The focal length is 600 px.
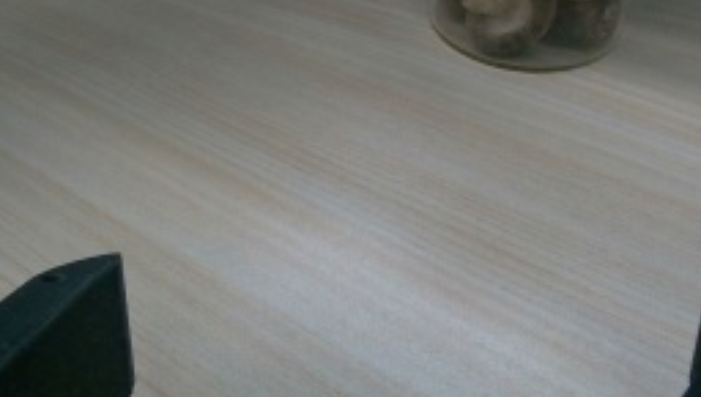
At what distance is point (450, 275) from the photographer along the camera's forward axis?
137 millimetres

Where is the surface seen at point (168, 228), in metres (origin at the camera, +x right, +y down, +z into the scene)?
(-0.045, 0.008, 0.148)

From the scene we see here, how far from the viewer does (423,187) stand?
0.156 metres

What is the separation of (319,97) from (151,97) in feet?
0.167

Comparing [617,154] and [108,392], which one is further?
[617,154]

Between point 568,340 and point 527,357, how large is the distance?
0.010 meters

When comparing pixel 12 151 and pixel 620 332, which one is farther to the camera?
pixel 12 151

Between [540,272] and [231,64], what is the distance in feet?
0.382

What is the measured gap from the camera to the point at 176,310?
0.432 feet

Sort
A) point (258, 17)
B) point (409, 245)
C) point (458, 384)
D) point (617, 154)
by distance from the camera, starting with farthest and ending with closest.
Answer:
point (258, 17) > point (617, 154) > point (409, 245) > point (458, 384)

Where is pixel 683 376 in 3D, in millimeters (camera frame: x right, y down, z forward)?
(69, 37, 119)

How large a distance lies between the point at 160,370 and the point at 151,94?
9.4cm

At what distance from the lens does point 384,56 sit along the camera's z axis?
195 millimetres

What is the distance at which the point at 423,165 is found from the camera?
16.2 centimetres

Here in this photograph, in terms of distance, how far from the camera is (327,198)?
0.154m

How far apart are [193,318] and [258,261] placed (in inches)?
0.81

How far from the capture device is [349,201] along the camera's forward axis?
15.3cm

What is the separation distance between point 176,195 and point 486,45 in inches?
4.13

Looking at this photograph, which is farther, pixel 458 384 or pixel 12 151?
pixel 12 151

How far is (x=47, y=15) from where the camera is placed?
0.710 feet

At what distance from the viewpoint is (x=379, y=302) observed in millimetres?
132

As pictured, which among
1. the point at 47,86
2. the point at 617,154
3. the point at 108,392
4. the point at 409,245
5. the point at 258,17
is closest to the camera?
the point at 108,392

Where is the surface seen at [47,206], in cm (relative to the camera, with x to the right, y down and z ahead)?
(-7.8, 0.2, 15.3)
